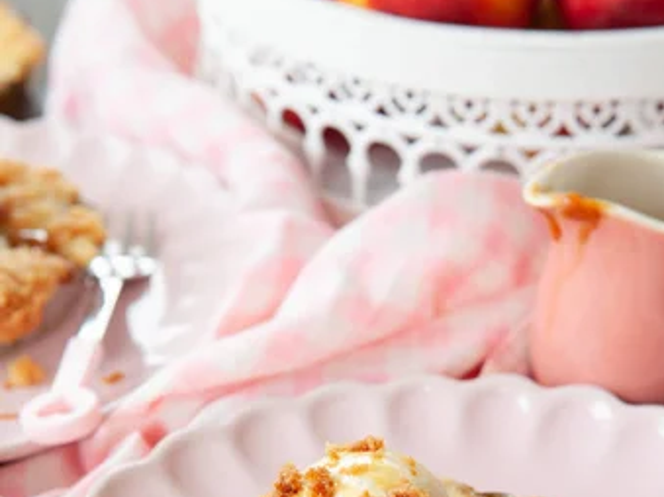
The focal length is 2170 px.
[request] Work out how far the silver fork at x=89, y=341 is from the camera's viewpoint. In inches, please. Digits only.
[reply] 23.7
